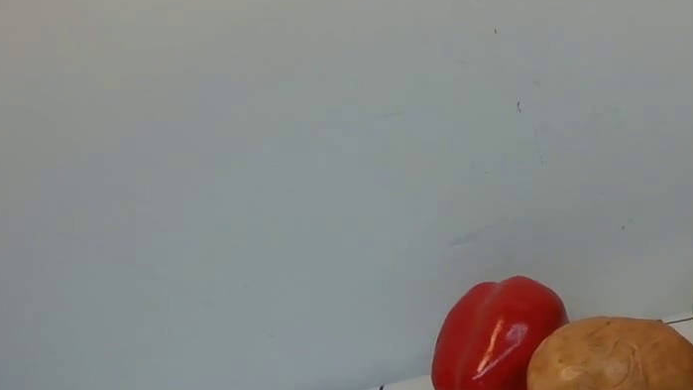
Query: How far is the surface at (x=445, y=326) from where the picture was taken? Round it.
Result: 0.54 meters.
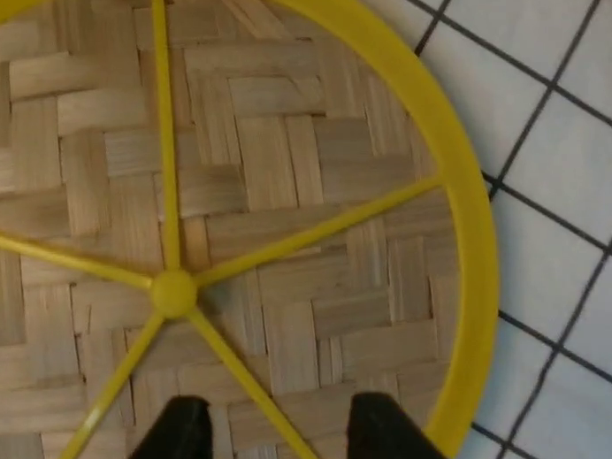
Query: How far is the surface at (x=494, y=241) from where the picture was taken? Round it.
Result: 0.28 meters.
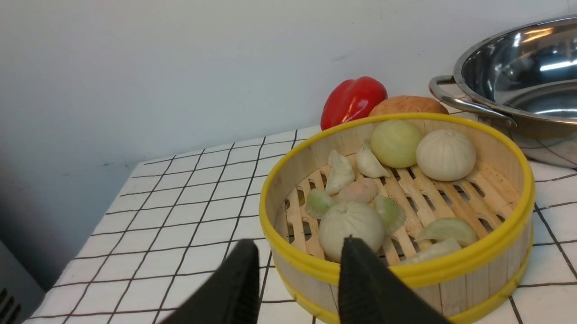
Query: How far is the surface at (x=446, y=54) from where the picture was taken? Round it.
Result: 0.53 meters.
